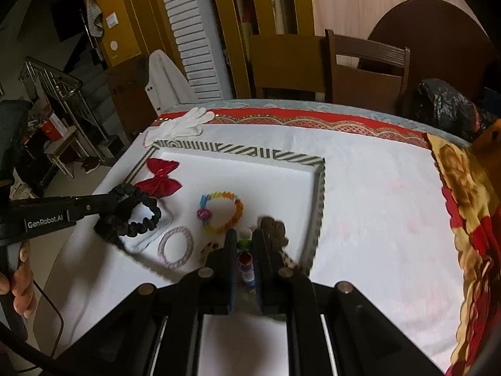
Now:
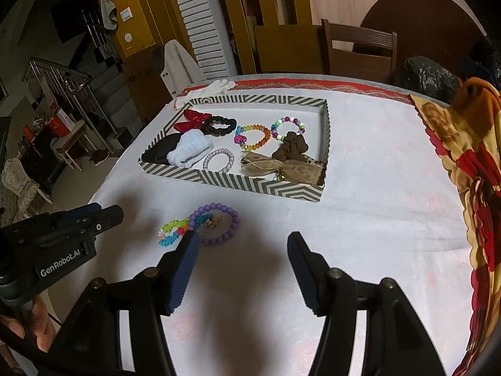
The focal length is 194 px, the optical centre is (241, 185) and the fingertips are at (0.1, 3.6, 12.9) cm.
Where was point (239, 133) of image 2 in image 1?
[204, 204]
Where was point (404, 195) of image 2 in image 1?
[400, 302]
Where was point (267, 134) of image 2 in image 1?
[239, 210]
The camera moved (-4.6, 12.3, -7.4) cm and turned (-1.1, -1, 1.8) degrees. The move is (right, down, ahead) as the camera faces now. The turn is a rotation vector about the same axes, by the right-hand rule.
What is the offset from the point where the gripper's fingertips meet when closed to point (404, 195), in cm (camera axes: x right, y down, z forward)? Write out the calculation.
Match in image 1: (400, 302)
Lens distortion: too large to triangulate
Estimated depth ≈ 22.0 cm
Right of the camera ≈ 25.4 cm
Down from the camera ≈ 1.6 cm
From the fingertips = (right, down, depth) − fingertips = (25.4, 1.6, 22.0) − (0.1, 3.6, 12.9) = (25.3, -2.0, 9.1) cm
Is that point where the fingertips would close? no
